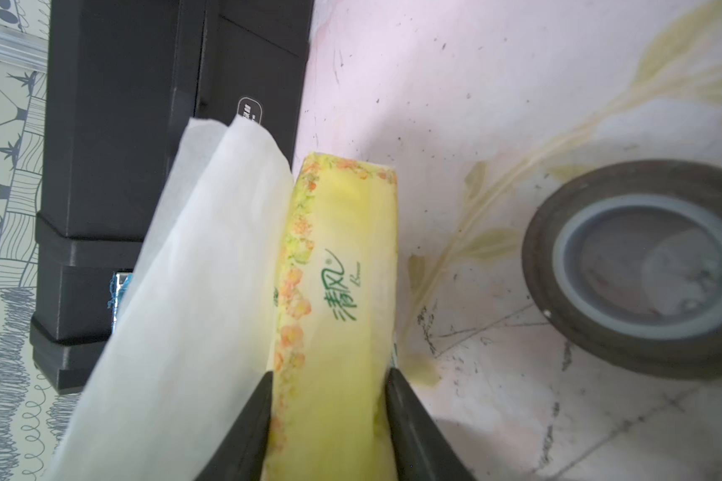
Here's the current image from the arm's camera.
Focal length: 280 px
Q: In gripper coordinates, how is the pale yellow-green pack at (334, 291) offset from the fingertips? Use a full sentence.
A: Measured from the fingertips in gripper coordinates, the pale yellow-green pack at (334, 291) lies 1mm to the right, 32mm up and 6mm forward.
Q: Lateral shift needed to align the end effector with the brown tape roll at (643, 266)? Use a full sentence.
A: Measured left/right from the fingertips, the brown tape roll at (643, 266) sits 106mm to the right.
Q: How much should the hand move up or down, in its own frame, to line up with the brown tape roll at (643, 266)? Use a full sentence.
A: In the tool frame, the vertical correction needed to align with the brown tape roll at (643, 266) is 34mm up.
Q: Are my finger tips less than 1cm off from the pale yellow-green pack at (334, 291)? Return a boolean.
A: false
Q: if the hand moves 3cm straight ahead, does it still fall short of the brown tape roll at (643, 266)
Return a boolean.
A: false
